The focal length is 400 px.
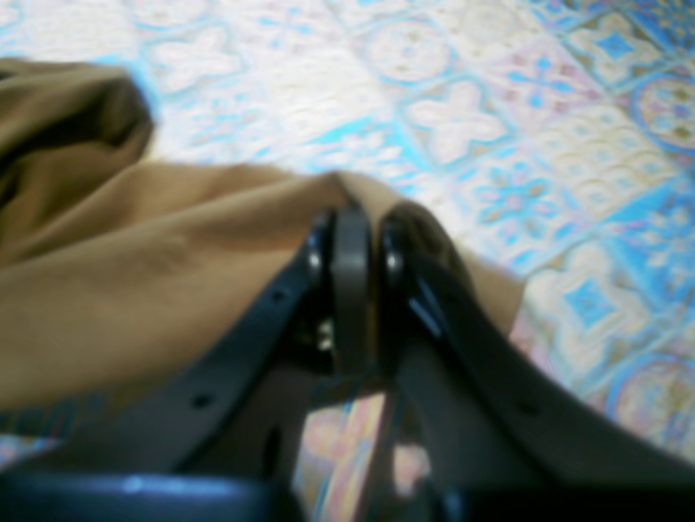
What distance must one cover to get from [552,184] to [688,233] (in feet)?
0.355

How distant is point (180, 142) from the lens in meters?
0.332

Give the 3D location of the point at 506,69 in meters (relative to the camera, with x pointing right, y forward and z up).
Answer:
(0.144, 0.353, 0.173)

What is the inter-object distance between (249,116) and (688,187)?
1.200 ft

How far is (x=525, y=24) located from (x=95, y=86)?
0.381 metres

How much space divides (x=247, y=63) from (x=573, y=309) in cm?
33.9

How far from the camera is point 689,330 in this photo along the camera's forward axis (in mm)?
266

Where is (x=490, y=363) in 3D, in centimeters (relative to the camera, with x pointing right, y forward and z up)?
(2.3, 6.4, -1.7)

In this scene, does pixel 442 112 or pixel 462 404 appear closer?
pixel 462 404

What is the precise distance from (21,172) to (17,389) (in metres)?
0.150

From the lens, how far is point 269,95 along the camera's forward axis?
34.8 cm

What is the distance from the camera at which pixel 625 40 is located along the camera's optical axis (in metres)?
0.363

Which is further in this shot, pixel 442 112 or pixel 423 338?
pixel 442 112

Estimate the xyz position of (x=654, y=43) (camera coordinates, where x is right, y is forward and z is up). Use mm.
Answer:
(293, 362, 207)

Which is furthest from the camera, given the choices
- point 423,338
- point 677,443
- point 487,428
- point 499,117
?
point 499,117

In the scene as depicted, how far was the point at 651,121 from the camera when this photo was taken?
33.1 centimetres

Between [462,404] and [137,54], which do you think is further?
[137,54]

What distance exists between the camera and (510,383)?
0.060m

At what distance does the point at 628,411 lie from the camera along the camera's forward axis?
250 millimetres

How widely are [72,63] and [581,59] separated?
453 millimetres

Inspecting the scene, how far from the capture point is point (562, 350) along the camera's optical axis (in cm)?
26.5

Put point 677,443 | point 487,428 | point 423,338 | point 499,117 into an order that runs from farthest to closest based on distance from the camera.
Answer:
point 499,117, point 677,443, point 423,338, point 487,428

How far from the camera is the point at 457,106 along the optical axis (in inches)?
13.39
